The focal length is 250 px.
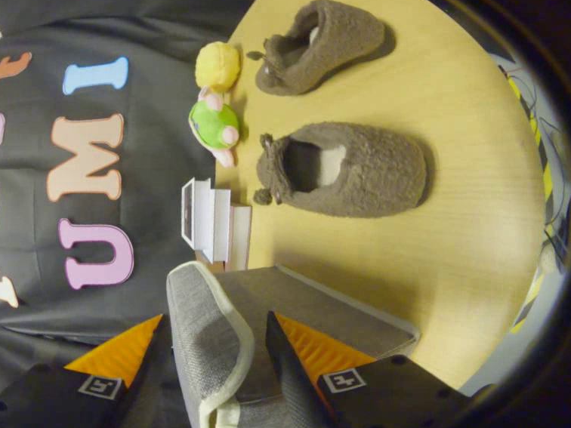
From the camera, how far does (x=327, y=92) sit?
27.2cm

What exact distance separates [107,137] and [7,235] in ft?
2.245

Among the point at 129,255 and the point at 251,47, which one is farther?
the point at 129,255

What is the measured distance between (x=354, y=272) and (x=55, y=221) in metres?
1.029

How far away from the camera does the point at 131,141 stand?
759 mm

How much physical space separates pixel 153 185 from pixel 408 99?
88.6 cm

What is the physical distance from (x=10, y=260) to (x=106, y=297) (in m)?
0.520

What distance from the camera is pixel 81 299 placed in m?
0.723

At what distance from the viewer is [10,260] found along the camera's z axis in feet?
1.766

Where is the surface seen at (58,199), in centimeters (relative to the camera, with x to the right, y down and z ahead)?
(-84.5, -7.5, 64.7)

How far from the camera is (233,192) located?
59.9 cm

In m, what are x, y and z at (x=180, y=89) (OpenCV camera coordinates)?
(-0.370, -0.570, 0.792)

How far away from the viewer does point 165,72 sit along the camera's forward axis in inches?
29.53

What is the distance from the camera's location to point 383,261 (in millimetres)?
222

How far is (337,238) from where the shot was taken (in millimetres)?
281

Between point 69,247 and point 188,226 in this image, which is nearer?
point 188,226

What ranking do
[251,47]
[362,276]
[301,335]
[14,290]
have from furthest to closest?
1. [14,290]
2. [251,47]
3. [362,276]
4. [301,335]

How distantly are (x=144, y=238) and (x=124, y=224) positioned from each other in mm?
105

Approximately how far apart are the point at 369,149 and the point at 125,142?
0.908 meters

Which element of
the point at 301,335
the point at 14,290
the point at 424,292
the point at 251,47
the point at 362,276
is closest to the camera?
the point at 301,335

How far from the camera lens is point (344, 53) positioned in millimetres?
185

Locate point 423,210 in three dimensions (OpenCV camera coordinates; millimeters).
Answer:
(117, -5, 184)

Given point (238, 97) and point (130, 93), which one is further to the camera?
point (130, 93)
